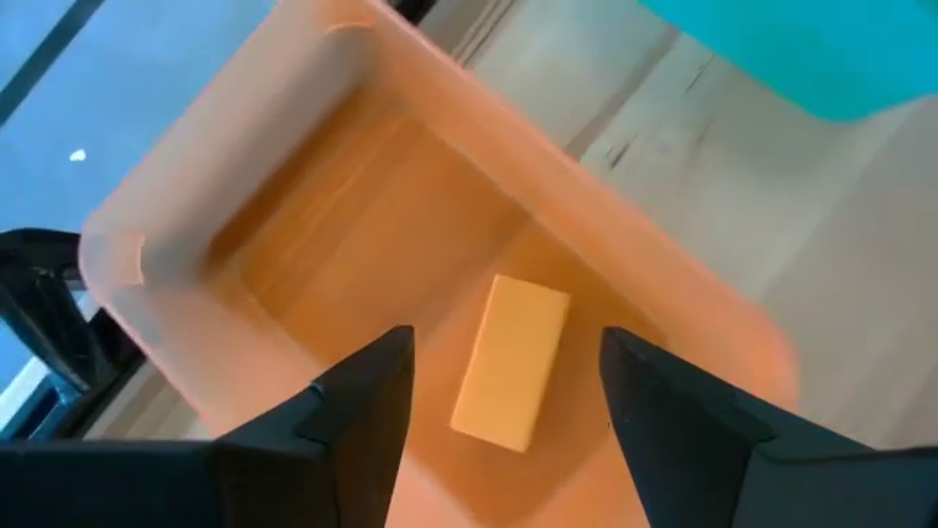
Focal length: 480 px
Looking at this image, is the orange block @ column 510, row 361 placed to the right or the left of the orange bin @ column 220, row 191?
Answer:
right
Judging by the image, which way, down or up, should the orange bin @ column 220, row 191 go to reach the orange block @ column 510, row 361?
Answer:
down
